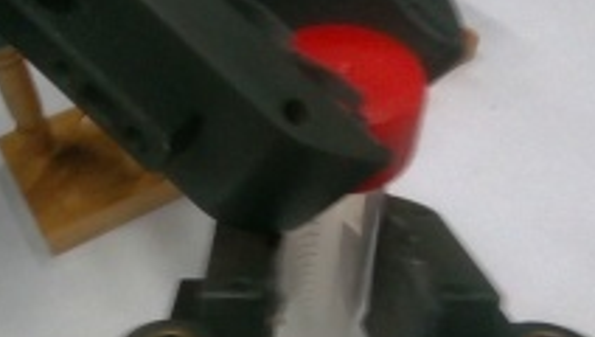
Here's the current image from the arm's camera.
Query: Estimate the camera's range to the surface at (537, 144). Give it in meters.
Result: 0.298
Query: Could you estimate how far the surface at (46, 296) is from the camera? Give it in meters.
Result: 0.232
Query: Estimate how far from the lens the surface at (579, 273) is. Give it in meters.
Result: 0.247
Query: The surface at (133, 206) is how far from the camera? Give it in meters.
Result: 0.254
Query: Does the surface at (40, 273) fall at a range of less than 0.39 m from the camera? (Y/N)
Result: Y
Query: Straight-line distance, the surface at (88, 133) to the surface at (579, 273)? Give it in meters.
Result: 0.217
